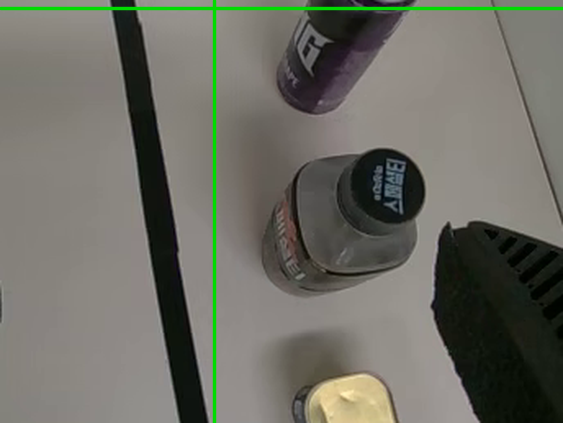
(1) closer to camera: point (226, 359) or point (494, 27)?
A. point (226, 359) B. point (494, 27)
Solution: A. point (226, 359)
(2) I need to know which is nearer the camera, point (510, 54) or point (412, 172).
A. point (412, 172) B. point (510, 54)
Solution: A. point (412, 172)
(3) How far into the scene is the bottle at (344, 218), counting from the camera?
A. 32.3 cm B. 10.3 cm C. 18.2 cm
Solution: A. 32.3 cm
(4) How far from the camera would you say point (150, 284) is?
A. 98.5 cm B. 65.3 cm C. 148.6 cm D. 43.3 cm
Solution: D. 43.3 cm
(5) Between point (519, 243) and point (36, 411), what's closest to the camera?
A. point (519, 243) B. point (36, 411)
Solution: A. point (519, 243)
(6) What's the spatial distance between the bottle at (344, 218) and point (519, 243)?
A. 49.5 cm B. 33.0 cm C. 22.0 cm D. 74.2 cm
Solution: C. 22.0 cm
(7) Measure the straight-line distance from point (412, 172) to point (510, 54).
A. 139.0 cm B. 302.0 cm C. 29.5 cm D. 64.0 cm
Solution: C. 29.5 cm
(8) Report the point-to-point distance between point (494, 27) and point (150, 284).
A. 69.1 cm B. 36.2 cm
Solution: B. 36.2 cm
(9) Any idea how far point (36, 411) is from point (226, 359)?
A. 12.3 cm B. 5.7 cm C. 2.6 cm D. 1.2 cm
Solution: A. 12.3 cm
